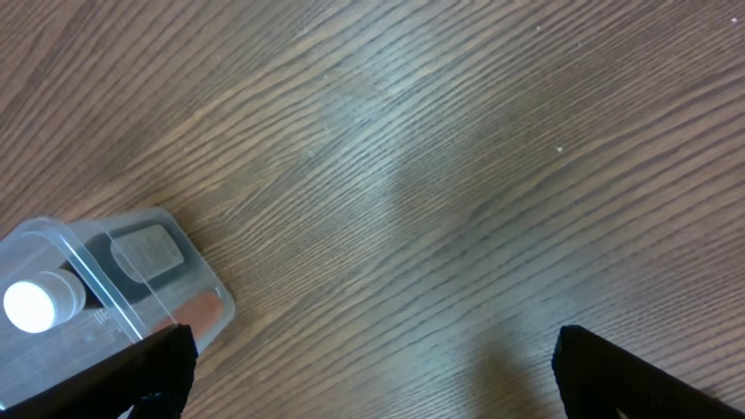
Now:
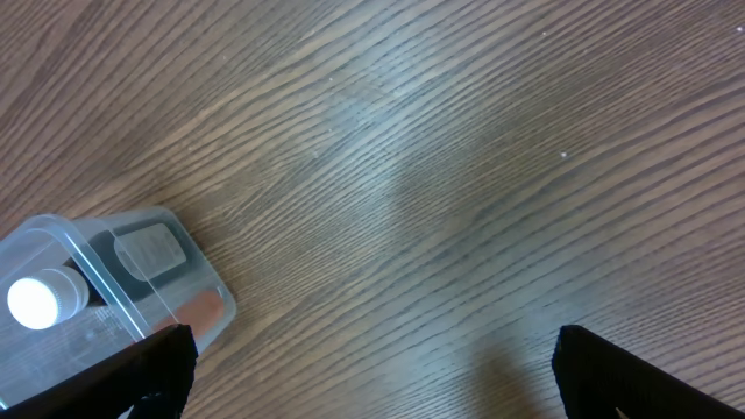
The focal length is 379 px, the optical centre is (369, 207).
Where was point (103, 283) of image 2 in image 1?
[99, 286]
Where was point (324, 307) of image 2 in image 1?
[323, 306]
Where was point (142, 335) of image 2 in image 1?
[140, 337]
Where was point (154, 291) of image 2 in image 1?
[151, 293]
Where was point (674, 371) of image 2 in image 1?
[673, 365]
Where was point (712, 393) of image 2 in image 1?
[712, 386]
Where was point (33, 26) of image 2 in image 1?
[25, 28]
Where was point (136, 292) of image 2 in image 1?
[134, 294]
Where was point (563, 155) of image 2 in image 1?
[559, 149]
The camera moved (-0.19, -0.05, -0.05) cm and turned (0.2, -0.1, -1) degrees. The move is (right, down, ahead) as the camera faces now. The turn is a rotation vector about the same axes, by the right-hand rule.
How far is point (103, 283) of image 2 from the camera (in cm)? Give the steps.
In image 1: (99, 286)
Lens distortion: small
With the camera's turn undone = (99, 286) rotated by (-0.2, 0.1, 1) degrees = (98, 283)
Disparity in x = 98 - 103 = -5 px, too small to triangulate
Estimated depth ≈ 21.1 cm
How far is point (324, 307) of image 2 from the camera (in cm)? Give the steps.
In image 1: (323, 306)
Lens distortion: small
With the camera's turn undone = (323, 306) rotated by (-0.2, 0.1, 1) degrees = (322, 307)
Disparity in x = 322 - 324 = -2 px, too small to triangulate
Estimated depth ≈ 30.2 cm
